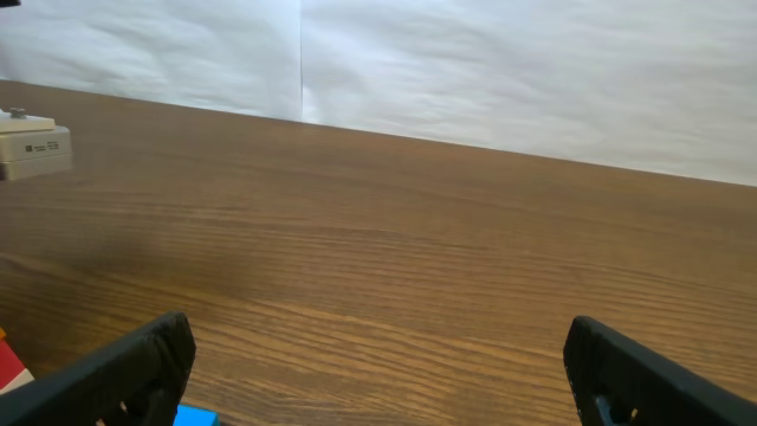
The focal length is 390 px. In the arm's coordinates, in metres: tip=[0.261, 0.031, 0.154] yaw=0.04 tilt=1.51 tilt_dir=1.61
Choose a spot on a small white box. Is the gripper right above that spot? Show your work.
Small white box: at (33, 144)
Spot straight below the gripper: below the image
Gap right in the image ≈ -0.188 m
Gap up in the image ≈ 0.124 m
Image right, in the arm's axes = (cos(yaw), sin(yaw)) = (cos(0.04), sin(0.04)) = (0.999, 0.040)
Image up, in the arm's axes = (-sin(yaw), cos(yaw)) = (-0.040, 0.999)
Move = gap right × image right + gap up × image up = -0.188 × (0.999, 0.040) + 0.124 × (-0.040, 0.999) = (-0.193, 0.116) m
Target = tip + move = (0.261, 0.031) + (-0.193, 0.116) = (0.068, 0.147) m
Distance to move = √((-0.193)² + 0.116²) = 0.225 m
Lined up (within 0.02 m)? 0.225 ≥ 0.02, so no
